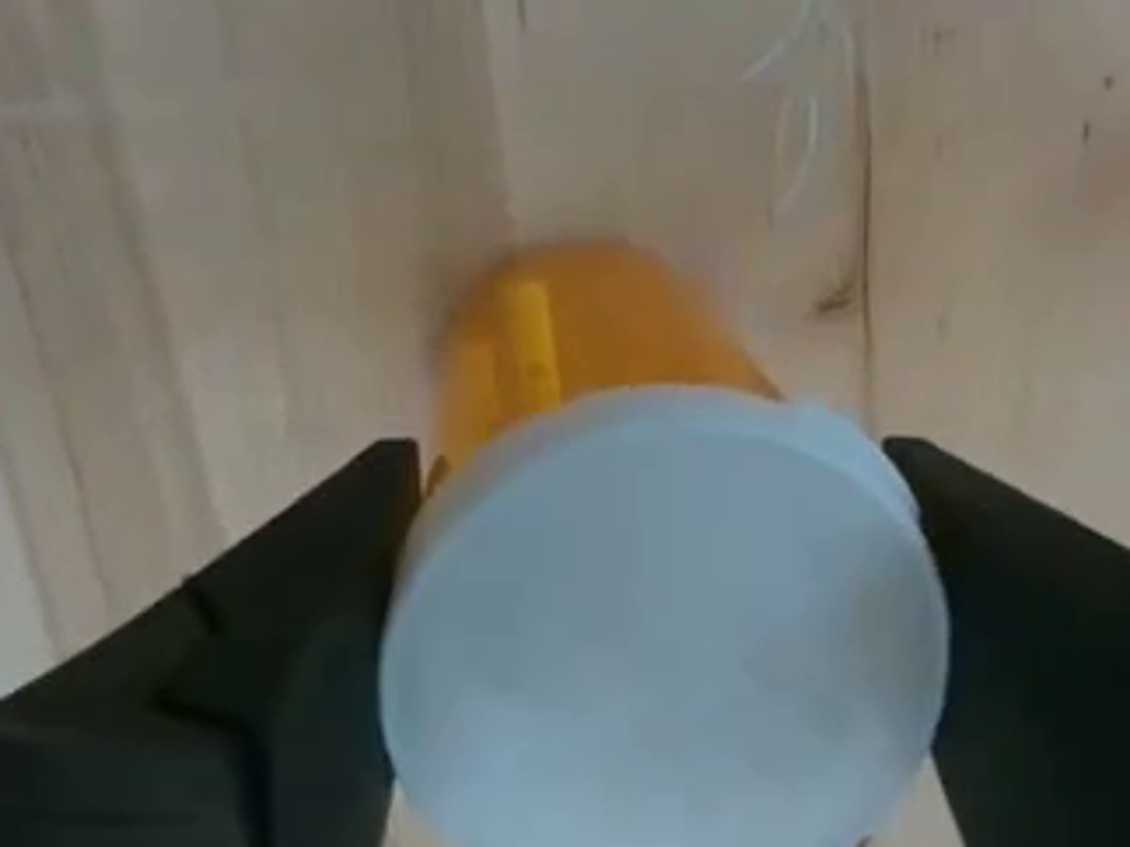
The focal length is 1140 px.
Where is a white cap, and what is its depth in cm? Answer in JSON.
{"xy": [662, 617], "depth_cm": 8.5}
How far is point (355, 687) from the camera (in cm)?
7.9
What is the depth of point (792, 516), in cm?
8.4
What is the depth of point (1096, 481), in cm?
16.4
